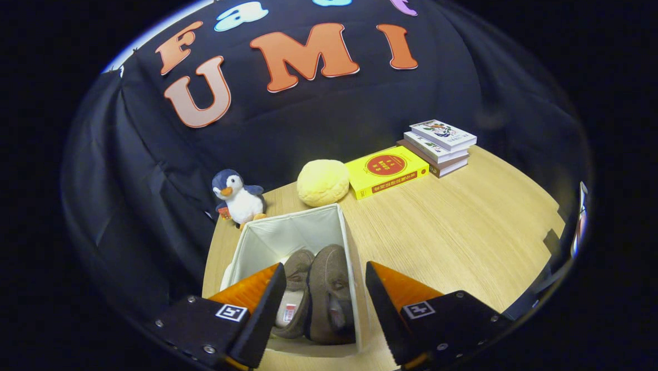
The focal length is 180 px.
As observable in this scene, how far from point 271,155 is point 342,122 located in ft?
1.099

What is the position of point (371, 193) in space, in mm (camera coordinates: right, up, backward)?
(130, -25, -541)

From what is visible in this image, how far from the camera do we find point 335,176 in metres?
0.510

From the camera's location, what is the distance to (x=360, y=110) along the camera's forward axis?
0.682 meters

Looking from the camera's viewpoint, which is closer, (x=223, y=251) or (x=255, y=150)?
(x=223, y=251)

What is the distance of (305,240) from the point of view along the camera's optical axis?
364 millimetres

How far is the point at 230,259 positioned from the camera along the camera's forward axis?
0.455 m

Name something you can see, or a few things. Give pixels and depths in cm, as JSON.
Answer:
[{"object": "wooden table", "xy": [465, 229], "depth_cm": 33.5}, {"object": "white fabric storage box", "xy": [276, 238], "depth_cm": 35.4}, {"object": "round yellow cushion", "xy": [323, 182], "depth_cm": 49.9}, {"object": "yellow book", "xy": [387, 170], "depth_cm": 56.8}, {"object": "plush penguin", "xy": [240, 198], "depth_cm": 52.1}]

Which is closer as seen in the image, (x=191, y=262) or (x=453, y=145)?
(x=453, y=145)

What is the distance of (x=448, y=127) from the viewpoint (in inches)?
23.84

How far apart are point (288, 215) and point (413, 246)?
10.88 inches

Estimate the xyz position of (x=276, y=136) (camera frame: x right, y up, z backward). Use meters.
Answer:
(-0.212, 0.227, -0.693)

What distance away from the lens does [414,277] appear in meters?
0.284

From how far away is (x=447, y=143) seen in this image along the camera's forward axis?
19.75 inches

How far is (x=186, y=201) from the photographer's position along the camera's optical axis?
74.2cm

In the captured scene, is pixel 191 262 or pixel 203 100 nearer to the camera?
pixel 203 100

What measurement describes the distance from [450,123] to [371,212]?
78.4 cm

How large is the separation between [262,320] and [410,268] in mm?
330
